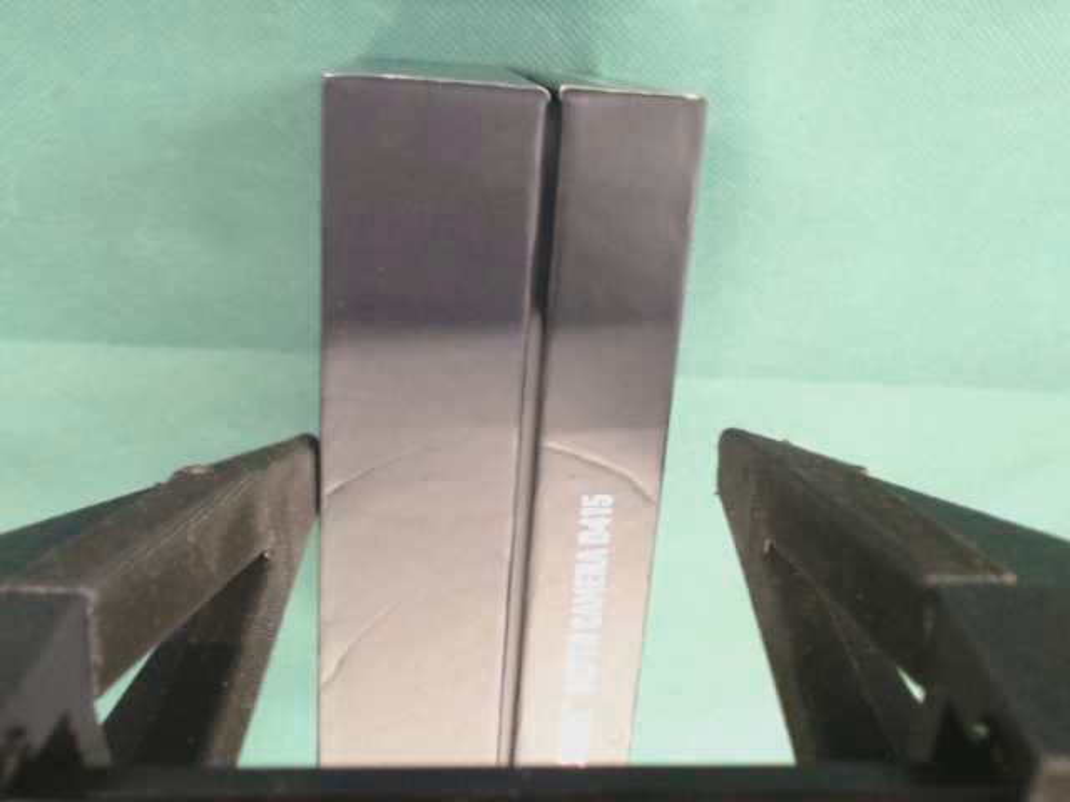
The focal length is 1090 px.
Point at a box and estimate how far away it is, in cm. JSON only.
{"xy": [432, 149], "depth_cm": 14.9}
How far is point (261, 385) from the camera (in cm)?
25.0
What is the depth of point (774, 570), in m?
0.137
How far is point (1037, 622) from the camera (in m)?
0.083
